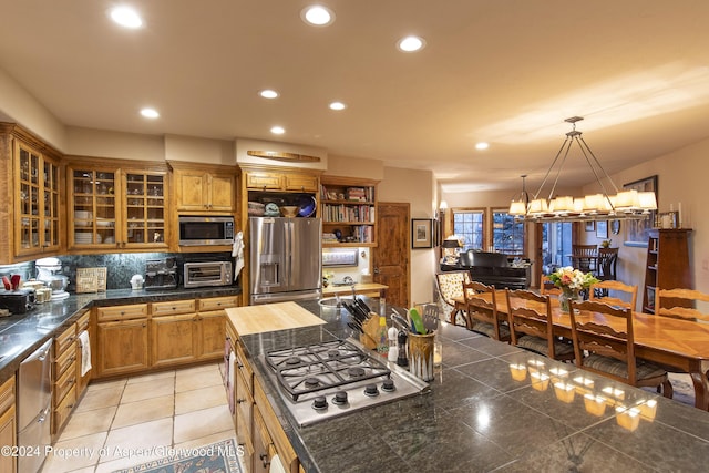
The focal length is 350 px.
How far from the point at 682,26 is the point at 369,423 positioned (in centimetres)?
259

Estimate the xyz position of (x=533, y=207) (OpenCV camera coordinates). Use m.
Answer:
(1.98, -0.32, 3.92)

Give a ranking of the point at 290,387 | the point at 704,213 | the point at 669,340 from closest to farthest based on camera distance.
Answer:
the point at 290,387
the point at 669,340
the point at 704,213

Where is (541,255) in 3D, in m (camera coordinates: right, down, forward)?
(5.08, 0.51, 9.66)

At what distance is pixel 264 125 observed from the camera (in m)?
3.72

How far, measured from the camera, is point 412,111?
3.31m

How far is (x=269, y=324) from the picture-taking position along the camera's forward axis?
247 centimetres

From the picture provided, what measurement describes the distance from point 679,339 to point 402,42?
9.26 feet

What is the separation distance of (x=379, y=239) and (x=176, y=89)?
3862mm

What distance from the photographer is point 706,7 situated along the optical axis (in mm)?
1763

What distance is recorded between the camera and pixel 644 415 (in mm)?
1217

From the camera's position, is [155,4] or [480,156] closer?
[155,4]

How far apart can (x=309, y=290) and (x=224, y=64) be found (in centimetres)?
284

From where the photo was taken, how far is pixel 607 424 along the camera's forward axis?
3.81 ft

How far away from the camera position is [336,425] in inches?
46.0

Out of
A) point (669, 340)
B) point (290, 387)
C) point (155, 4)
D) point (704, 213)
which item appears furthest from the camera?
point (704, 213)

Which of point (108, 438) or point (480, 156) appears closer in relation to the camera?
point (108, 438)

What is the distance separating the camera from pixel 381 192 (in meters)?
6.02

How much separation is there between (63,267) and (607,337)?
5335 mm

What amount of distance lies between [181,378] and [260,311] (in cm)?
178

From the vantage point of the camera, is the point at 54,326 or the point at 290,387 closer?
the point at 290,387

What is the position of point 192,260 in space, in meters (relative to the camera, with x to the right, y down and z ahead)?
(-2.06, 0.31, 4.50)

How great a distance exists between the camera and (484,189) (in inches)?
385
